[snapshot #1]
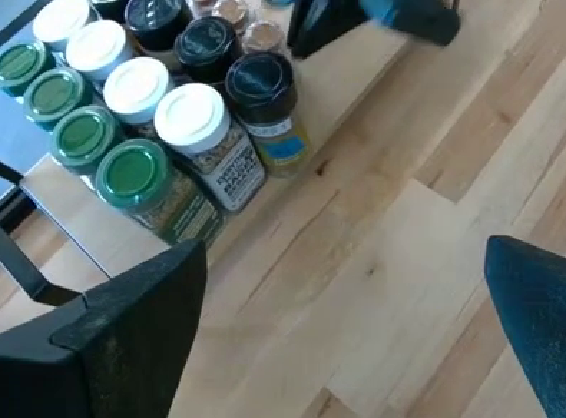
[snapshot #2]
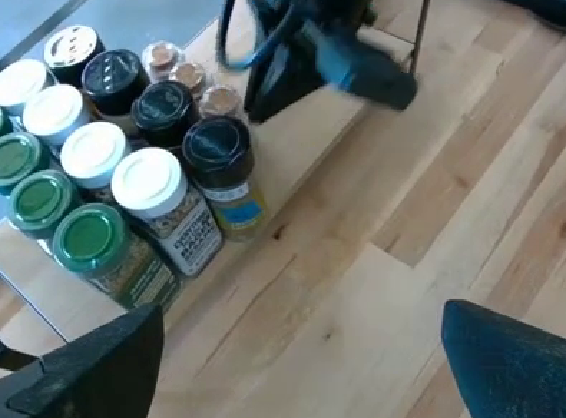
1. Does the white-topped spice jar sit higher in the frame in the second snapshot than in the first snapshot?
no
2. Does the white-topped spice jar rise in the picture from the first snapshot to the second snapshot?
no
